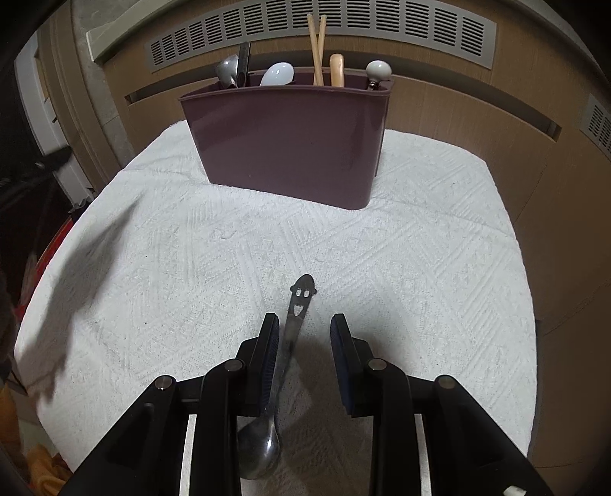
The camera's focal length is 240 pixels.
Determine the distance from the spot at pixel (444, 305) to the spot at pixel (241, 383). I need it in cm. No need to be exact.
14 centimeters

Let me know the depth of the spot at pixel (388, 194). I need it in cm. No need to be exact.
21 centimeters

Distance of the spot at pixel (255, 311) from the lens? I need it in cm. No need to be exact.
15 centimeters

